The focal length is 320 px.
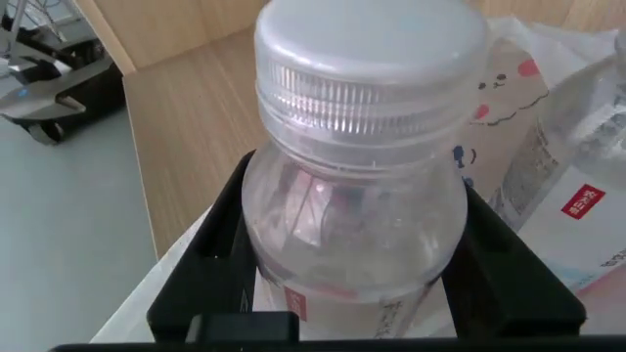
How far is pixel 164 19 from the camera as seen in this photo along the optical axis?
42.5 cm

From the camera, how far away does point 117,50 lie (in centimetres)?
43.1

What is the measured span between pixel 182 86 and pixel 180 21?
0.374 feet

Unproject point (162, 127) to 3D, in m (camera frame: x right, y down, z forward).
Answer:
(-0.160, -0.051, 0.339)

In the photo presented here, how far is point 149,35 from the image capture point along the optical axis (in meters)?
0.435

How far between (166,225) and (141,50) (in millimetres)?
312

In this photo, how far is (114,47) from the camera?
0.427 metres

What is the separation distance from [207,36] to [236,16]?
0.052 m

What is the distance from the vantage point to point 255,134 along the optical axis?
307 millimetres

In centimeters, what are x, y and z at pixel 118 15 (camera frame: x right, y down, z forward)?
(-24.9, -20.6, 40.5)

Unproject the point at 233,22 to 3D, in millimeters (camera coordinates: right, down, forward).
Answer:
(-116, -222, 462)

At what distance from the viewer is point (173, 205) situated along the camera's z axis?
0.266m

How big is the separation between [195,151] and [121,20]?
9.74 inches

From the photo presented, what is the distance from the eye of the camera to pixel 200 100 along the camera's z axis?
1.188 ft

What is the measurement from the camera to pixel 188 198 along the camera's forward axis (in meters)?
0.269

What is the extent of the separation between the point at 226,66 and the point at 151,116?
0.367 feet

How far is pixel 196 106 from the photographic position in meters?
0.354

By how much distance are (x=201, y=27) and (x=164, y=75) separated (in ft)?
0.302
